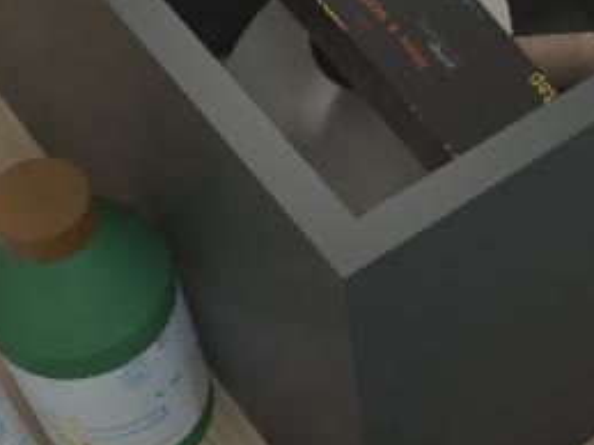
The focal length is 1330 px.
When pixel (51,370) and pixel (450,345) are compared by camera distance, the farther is pixel (51,370).
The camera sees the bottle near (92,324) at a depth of 43.0 cm.
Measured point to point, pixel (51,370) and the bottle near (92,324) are 2.3 cm apart.
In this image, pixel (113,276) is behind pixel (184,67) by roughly 9.4 cm.
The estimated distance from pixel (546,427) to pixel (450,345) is 11.8 cm.
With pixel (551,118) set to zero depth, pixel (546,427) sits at 14.2 cm.
